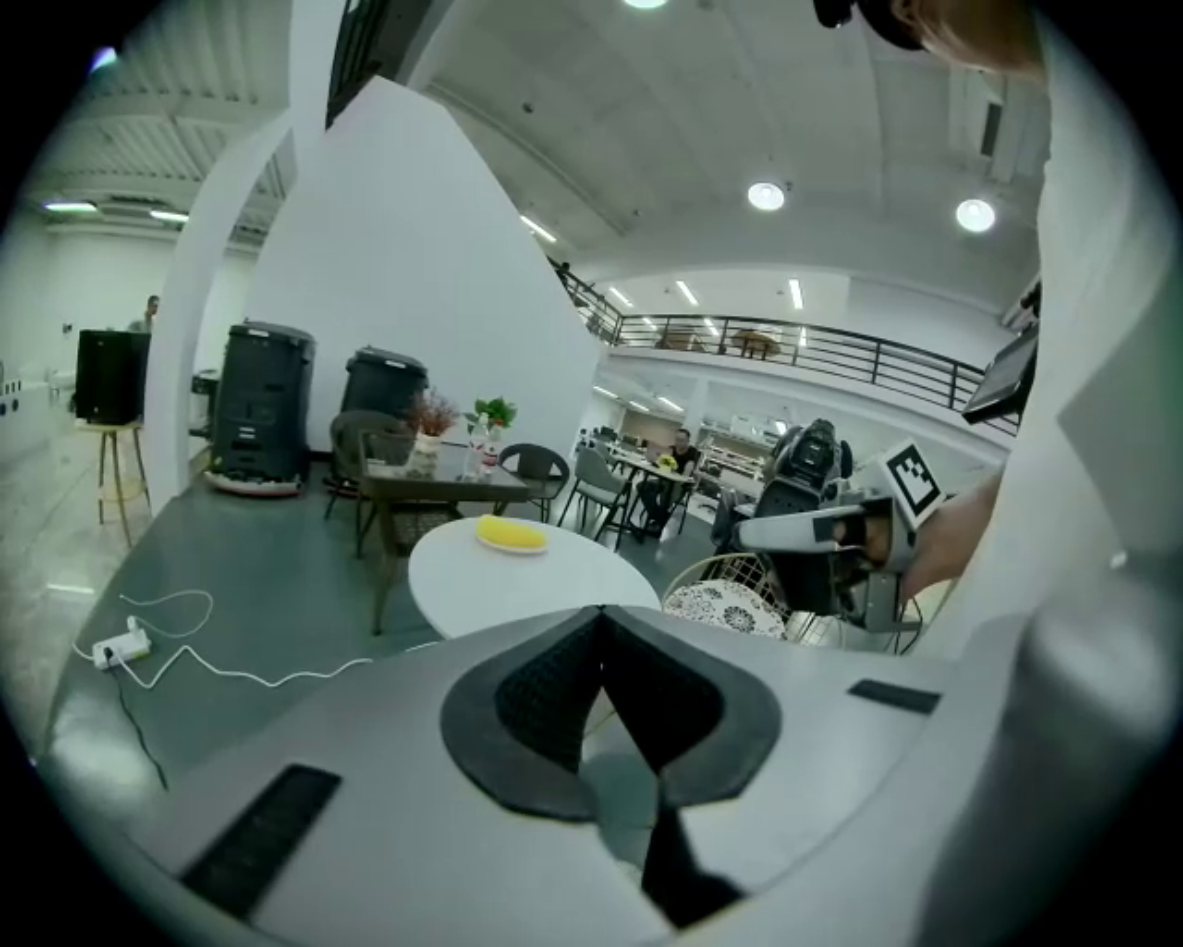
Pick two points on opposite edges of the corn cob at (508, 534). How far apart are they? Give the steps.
True size ≈ 15.6 cm
Edges: (477, 524), (543, 546)
Size in the image = √((543 - 477)² + (546 - 524)²) = 70 px
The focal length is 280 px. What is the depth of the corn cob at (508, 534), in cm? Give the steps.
Depth = focal length × true size / size in the image = 280 × 15.6 / 70 = 62.4 cm
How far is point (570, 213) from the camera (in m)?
4.679
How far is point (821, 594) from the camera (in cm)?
20.1
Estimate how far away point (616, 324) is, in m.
5.882
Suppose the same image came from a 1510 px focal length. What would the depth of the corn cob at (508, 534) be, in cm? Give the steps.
Depth = focal length × true size / size in the image = 1510 × 15.6 / 70 = 336.5 cm
